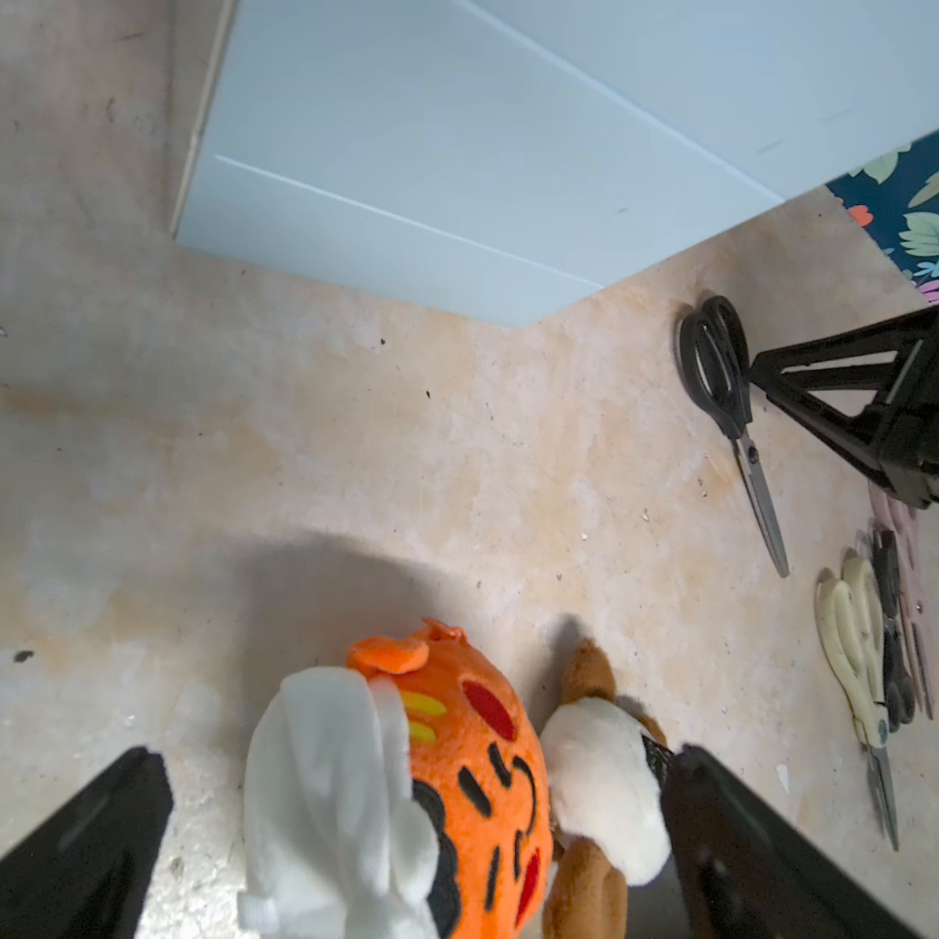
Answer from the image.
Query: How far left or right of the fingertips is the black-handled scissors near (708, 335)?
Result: 15.9 cm right
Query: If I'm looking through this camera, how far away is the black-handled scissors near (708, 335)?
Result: 29.5 cm
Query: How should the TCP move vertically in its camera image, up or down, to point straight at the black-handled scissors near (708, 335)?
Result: up
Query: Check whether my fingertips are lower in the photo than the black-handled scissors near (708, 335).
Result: yes
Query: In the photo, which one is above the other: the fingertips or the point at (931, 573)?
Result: the point at (931, 573)
